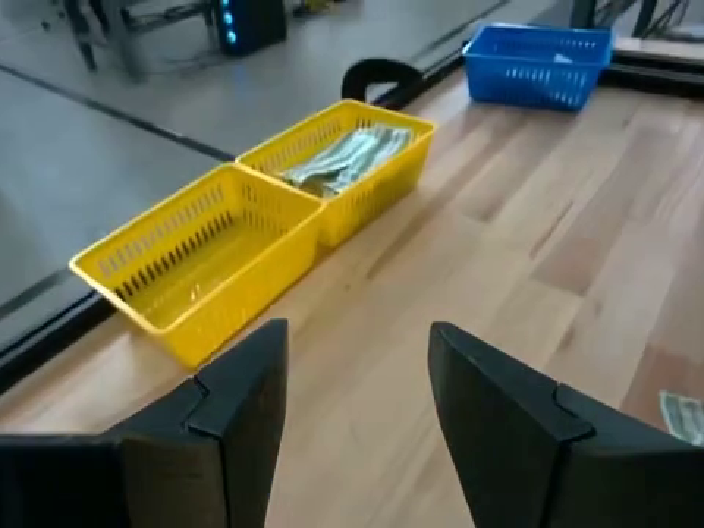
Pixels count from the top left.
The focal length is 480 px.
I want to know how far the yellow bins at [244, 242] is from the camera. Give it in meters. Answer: The camera is 0.407 m from the yellow bins at [244, 242].
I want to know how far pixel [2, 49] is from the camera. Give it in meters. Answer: The camera is 3.832 m from pixel [2, 49].
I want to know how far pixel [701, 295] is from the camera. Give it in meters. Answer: The camera is 0.346 m from pixel [701, 295].
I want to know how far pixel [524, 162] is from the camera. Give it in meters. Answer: The camera is 0.490 m from pixel [524, 162].
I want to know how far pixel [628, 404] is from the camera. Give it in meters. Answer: The camera is 0.283 m from pixel [628, 404].
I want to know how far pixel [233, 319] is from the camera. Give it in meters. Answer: The camera is 0.321 m from pixel [233, 319].
